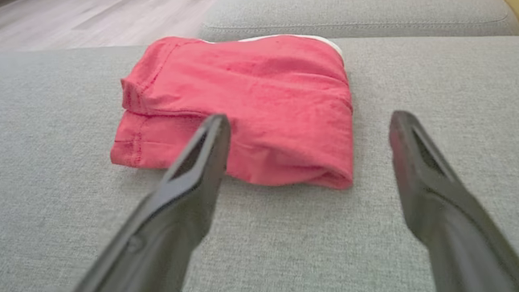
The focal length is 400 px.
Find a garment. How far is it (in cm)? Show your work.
Location: (266, 80)
Opposite edges: (123, 102), (352, 114)
Apparent size = sqrt((352 - 123)^2 + (114 - 102)^2) = 229 px
Physical size ≈ 15.8 cm
Distance = focal length * physical size / apparent size = 400 * 15.8 / 229 = 27.6 cm
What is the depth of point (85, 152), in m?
0.315
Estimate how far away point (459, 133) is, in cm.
29.4
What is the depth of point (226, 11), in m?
0.711
